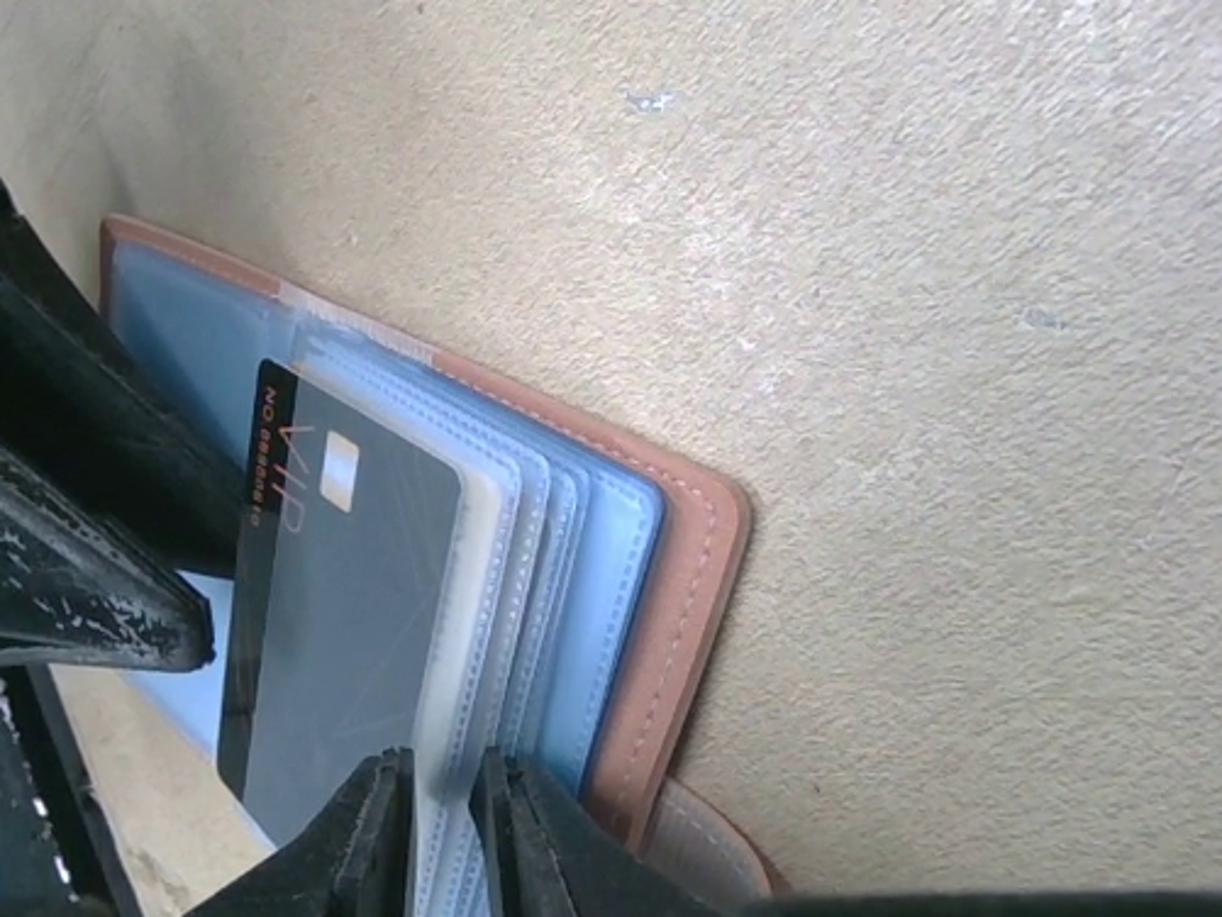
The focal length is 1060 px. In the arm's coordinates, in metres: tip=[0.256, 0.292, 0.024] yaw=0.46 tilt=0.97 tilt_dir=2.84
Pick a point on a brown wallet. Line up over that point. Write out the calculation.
Brown wallet: at (645, 806)
Where the gripper would land: (538, 773)
Error right in the image ≈ 0.022 m
Error up in the image ≈ 0.001 m
Image right, in the arm's axes = (cos(yaw), sin(yaw)) = (cos(0.46), sin(0.46)) = (0.896, 0.444)
Image up, in the arm's axes = (-sin(yaw), cos(yaw)) = (-0.444, 0.896)
Move = error right * image right + error up * image up = 0.022 * (0.896, 0.444) + 0.001 * (-0.444, 0.896) = (0.019, 0.011) m
Target = tip + move = (0.256, 0.292) + (0.019, 0.011) = (0.275, 0.303) m
Length of the move = sqrt(0.019^2 + 0.011^2) = 0.022 m
Lined up before the move (within 0.02 m)? 0.022 >= 0.02, so no
